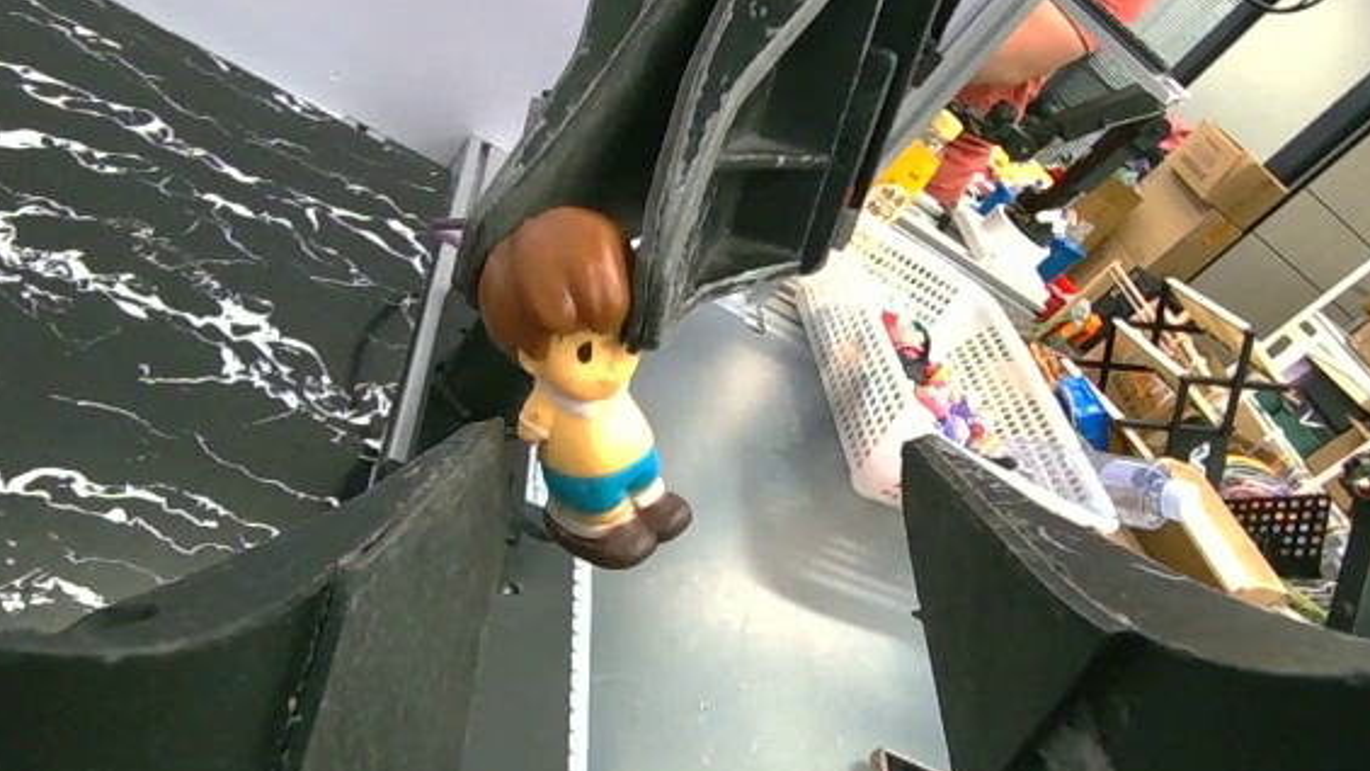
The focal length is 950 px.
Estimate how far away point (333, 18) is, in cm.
71.9
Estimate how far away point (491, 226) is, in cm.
13.4
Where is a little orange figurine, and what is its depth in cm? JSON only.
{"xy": [558, 280], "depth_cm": 12.5}
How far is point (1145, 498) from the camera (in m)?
0.793
